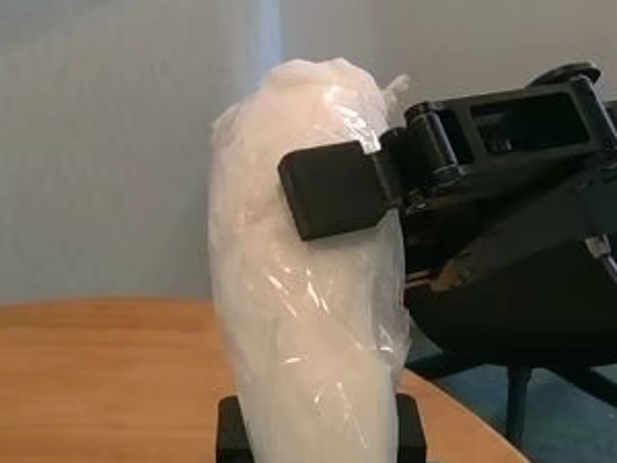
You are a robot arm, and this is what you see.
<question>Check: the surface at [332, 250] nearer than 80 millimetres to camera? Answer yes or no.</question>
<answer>no</answer>
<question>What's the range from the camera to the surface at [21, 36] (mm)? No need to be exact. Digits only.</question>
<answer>731</answer>
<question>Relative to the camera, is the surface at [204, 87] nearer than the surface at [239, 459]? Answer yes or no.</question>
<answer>no</answer>
